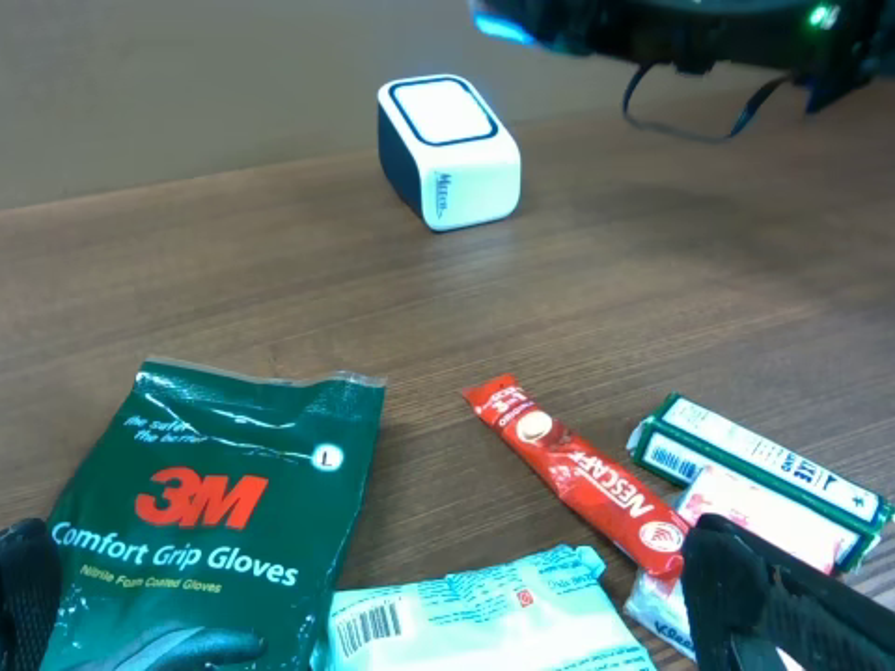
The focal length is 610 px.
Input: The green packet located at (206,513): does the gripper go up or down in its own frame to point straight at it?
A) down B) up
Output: A)
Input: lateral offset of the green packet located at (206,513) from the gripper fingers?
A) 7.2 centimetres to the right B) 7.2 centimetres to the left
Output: B)
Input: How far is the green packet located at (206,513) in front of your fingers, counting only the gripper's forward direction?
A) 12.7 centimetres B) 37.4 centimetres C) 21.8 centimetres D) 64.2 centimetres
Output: A)
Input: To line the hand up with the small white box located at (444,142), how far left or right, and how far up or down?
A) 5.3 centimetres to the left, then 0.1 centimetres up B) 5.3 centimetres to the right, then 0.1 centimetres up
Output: B)
